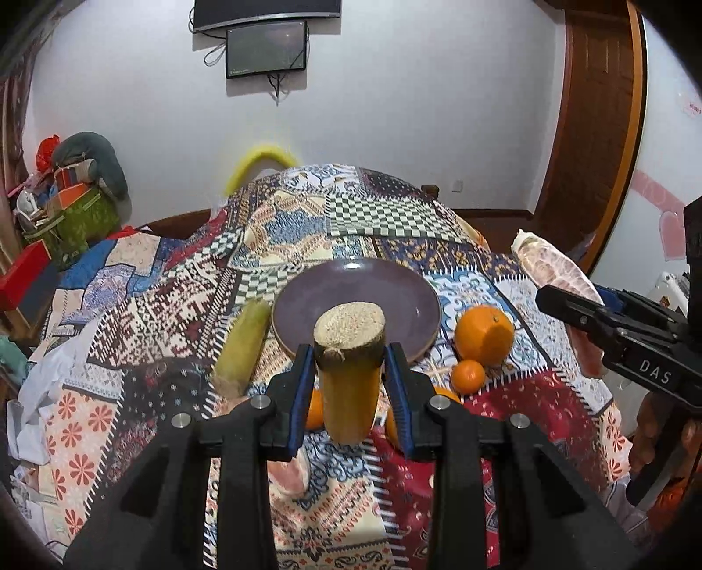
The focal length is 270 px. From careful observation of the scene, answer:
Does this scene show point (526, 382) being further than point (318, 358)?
Yes

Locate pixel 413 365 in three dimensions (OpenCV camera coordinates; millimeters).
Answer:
(62, 83, 256)

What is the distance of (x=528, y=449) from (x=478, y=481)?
0.064 feet

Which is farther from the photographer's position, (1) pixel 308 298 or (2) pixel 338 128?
(2) pixel 338 128

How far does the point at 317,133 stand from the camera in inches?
50.28

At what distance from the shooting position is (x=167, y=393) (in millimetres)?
199

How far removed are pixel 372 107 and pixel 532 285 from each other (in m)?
1.292

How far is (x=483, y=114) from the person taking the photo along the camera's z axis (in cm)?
135.6

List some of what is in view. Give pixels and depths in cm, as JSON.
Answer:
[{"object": "short yellow-green sugarcane-like stalk segment", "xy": [350, 386], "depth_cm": 11.1}, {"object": "round flat purple-brown ceramic plate", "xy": [413, 292], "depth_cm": 32.9}, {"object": "large orange", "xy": [483, 336], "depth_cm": 23.4}, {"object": "small tangerine", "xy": [468, 376], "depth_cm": 21.9}]

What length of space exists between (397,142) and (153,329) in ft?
5.017

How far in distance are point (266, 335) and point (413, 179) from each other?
5.177ft

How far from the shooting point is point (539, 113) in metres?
1.372

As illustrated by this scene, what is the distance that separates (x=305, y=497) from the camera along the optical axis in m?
0.147

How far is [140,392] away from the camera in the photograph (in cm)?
20.5

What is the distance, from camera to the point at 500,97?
127.9cm

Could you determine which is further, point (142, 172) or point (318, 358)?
point (142, 172)

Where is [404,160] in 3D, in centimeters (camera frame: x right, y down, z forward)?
(32.0, -74.1, 150.2)

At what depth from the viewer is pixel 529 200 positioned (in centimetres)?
192.8
